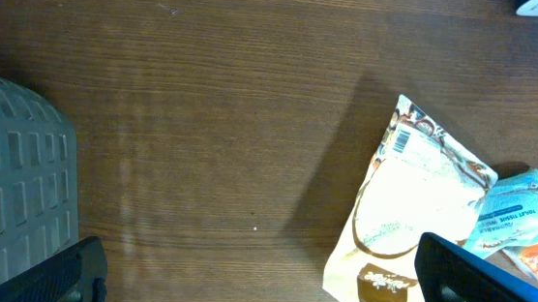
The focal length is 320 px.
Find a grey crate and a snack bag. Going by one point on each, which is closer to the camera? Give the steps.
Grey crate: pixel (14, 135), depth ≈ 21.4 cm
Snack bag: pixel (429, 182), depth ≈ 31.5 cm
Depths: 21.4 < 31.5
Answer: grey crate
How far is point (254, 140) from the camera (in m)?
0.34
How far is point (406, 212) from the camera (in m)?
0.32
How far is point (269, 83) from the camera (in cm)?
33.5
